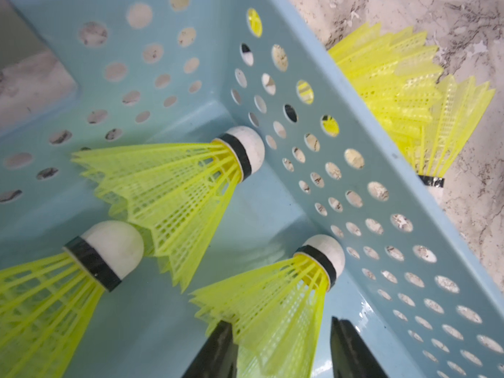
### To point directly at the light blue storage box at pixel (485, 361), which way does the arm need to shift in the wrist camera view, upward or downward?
down

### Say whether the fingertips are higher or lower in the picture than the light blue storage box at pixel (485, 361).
higher

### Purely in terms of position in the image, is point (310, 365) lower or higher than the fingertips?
lower

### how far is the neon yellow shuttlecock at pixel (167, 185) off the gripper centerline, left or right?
left by 46 mm

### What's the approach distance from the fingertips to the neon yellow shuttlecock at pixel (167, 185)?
25 mm

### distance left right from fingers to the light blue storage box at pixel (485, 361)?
right by 89 mm

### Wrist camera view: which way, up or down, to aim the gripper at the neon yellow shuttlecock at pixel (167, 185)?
up

